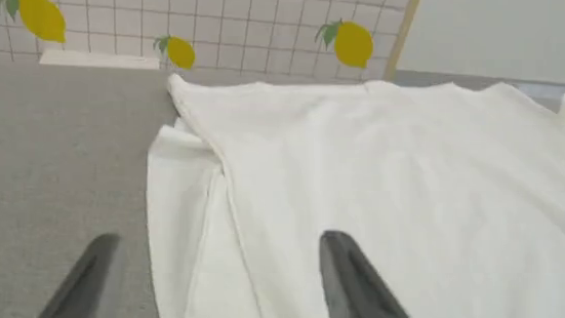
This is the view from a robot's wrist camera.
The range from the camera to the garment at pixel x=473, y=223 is 36 cm.
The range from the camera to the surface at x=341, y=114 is 46 cm.
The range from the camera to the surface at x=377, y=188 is 37 cm.
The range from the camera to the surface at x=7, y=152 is 34 cm.
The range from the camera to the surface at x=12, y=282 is 25 cm.
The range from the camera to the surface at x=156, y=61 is 100 cm.
